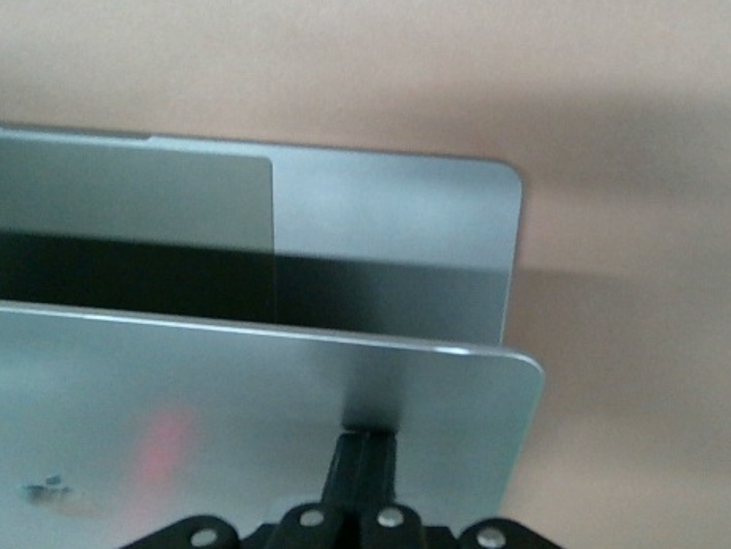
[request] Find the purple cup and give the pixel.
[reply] not visible
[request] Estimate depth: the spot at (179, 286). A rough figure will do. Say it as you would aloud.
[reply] twenty-three centimetres
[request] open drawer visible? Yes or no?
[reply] no
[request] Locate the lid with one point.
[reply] (183, 421)
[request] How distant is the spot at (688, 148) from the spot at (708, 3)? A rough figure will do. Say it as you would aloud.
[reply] four centimetres
